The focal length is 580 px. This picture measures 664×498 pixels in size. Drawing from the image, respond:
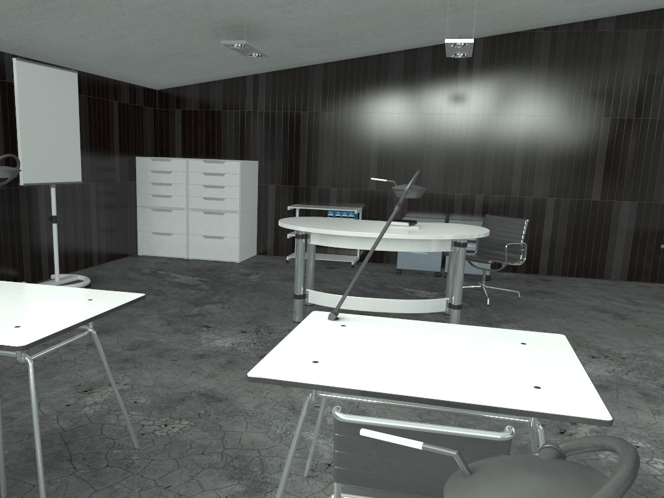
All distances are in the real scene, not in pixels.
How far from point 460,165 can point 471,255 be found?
5.30 ft

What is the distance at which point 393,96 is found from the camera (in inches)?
258

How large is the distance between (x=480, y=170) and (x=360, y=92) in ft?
5.38

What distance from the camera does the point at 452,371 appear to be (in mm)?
1599

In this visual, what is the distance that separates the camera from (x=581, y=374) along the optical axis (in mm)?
1610

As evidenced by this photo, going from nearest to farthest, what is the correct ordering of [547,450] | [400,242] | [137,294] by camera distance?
[547,450]
[137,294]
[400,242]

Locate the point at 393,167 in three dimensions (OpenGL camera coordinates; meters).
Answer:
(0.71, 0.94, -6.67)

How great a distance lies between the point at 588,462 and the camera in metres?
2.44

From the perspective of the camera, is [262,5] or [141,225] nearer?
[262,5]

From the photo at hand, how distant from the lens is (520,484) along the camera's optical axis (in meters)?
0.39

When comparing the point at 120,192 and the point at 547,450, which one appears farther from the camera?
the point at 120,192

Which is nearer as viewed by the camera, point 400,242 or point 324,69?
point 400,242

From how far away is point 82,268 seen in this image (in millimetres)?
5932

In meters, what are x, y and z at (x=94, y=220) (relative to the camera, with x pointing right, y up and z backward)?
(-2.50, 0.30, -6.06)

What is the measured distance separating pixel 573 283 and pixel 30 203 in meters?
5.44

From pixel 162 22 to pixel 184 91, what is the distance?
2.69 metres

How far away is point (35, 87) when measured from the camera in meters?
4.56

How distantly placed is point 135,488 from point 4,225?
3550 mm

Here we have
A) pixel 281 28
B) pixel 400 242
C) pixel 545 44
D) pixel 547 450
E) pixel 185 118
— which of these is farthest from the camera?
pixel 185 118

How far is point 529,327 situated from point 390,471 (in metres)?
3.40

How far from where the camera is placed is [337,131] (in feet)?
22.2

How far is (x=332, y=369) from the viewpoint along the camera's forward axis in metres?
1.58

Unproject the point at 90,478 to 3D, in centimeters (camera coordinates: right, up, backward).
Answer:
(-92, -88, -219)
